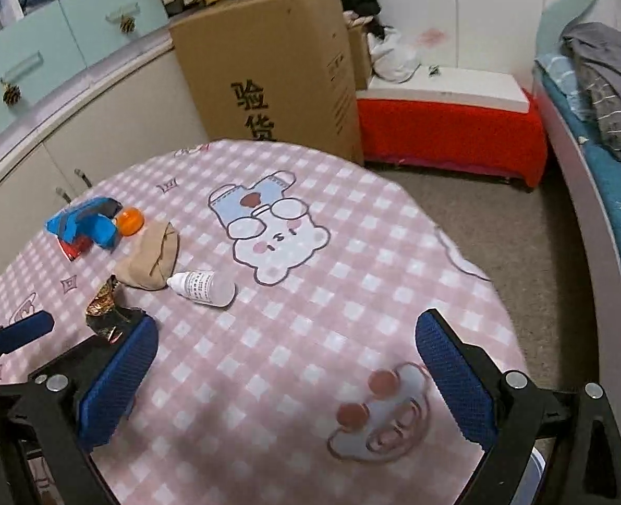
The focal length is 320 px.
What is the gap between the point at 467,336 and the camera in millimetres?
176

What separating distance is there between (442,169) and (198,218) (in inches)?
50.77

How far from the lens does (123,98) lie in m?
0.691

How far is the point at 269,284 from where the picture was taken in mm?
229

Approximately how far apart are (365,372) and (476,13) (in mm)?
1448

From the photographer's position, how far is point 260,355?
0.640 feet

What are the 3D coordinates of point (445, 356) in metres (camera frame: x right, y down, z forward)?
(0.045, 0.035, 0.097)

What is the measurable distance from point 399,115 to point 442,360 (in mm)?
1187

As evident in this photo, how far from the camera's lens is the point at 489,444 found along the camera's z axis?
6.3cm

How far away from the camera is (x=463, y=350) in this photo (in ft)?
0.293

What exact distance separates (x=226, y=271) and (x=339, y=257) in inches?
3.44

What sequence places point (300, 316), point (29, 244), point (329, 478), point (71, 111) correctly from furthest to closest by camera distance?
point (71, 111) → point (29, 244) → point (300, 316) → point (329, 478)

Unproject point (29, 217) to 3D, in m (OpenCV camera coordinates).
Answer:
(-0.631, -0.062, 0.520)

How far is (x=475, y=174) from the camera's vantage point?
1.264 m

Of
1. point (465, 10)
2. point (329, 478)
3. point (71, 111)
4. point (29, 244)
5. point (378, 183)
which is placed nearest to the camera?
point (329, 478)

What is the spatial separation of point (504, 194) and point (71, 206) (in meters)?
1.425

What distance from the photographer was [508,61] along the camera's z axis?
1.032 metres

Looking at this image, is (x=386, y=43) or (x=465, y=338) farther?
(x=386, y=43)

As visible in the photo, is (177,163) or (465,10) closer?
(177,163)

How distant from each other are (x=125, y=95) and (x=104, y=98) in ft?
0.243

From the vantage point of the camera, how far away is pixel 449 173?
1.294 meters

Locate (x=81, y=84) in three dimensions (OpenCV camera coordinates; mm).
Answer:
(-632, -453, 632)

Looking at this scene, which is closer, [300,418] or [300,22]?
[300,418]
